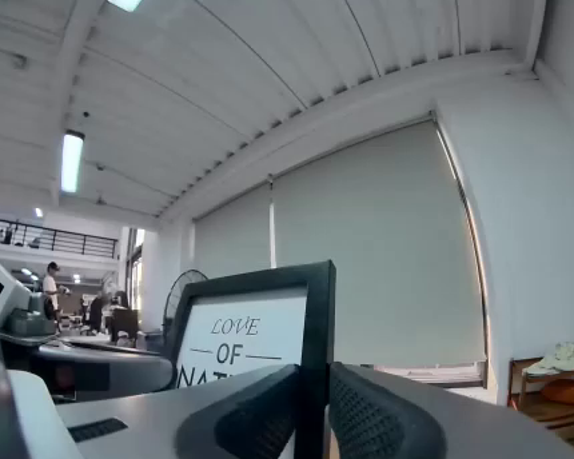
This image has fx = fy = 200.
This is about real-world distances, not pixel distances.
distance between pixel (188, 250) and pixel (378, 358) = 12 feet.
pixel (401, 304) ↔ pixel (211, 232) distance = 10 feet.
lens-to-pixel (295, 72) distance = 6 feet.
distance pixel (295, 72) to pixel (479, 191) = 6 feet.
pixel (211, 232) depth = 11 feet.
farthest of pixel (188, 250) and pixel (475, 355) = Pixel (188, 250).
